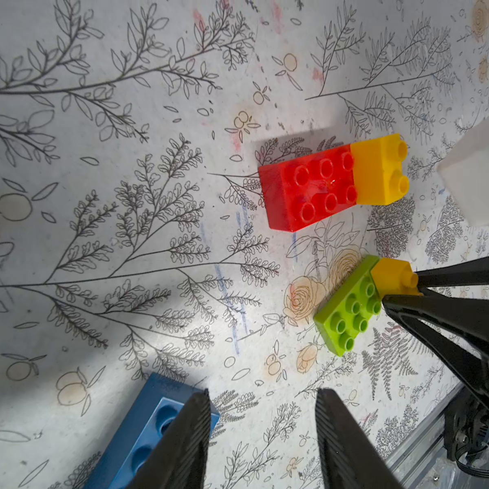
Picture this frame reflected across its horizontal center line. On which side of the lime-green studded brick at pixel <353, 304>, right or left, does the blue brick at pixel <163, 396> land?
left
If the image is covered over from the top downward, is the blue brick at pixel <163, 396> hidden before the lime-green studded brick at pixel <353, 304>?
no
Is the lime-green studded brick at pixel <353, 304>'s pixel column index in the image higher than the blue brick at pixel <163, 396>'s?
yes
